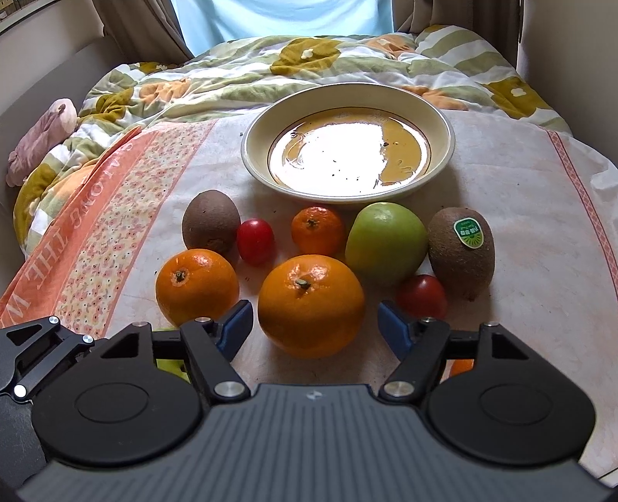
Roughly how far is the small mandarin located at (318, 231) from the empty cream plate located at (348, 99) in the actual scene, in cm?
about 20.9 cm
What would you say the width of the large orange located at (311, 299) is, in cm?
about 6.0 cm
Which sits further from the lens, the stickered kiwi located at (462, 251) or the small mandarin located at (318, 231)?
the small mandarin
Please report the distance between the lens and the large orange located at (311, 299). Answer in cm.
about 14.6 cm
Depth to the empty cream plate located at (348, 99), please. Answer in cm.
about 31.9 cm
